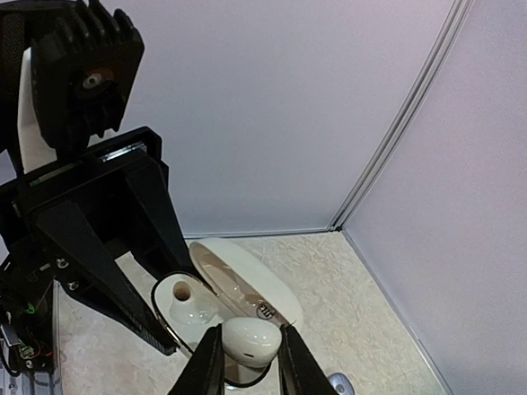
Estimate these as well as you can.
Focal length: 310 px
The separation between the fingertips and the white charging case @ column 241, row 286 measures 0.8in.
The white earbud lies roughly 0.6in from the fingertips.
